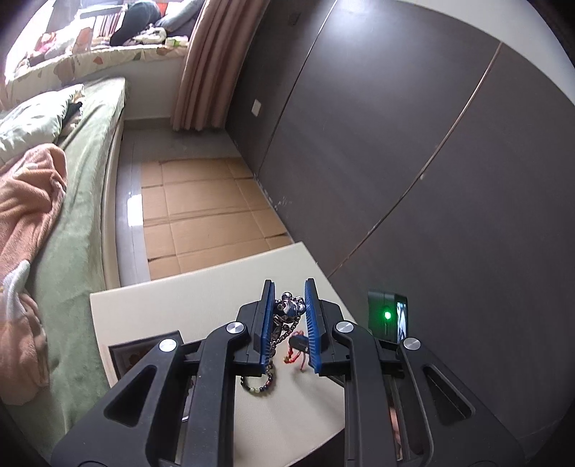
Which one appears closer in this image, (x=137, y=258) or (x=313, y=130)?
(x=137, y=258)

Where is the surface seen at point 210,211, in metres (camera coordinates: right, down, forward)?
(-0.387, -0.096, 1.062)

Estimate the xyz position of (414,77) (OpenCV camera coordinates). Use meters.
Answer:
(0.404, -0.483, 0.487)

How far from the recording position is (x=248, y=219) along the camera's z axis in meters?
1.119

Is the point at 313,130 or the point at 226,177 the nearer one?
the point at 313,130

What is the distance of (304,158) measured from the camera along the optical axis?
3.187 feet

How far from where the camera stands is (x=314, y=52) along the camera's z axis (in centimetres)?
78.0

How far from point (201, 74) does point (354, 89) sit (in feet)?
3.402

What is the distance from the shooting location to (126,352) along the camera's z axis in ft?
0.646

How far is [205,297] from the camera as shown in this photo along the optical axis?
33.7 centimetres

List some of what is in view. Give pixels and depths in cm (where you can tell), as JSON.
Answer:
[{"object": "dark panelled wall", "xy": [413, 144], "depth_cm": 56.2}, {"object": "peach blanket", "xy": [25, 201]}, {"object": "ball-cluster charm", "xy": [288, 307], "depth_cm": 11.5}]

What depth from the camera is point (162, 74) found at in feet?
3.454

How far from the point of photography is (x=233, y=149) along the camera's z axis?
1.508m

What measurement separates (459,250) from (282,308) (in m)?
0.626

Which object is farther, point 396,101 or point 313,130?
point 313,130

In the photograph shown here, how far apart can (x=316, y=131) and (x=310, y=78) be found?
27.8cm

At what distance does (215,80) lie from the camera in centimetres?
120.0

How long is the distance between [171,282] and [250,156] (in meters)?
1.199
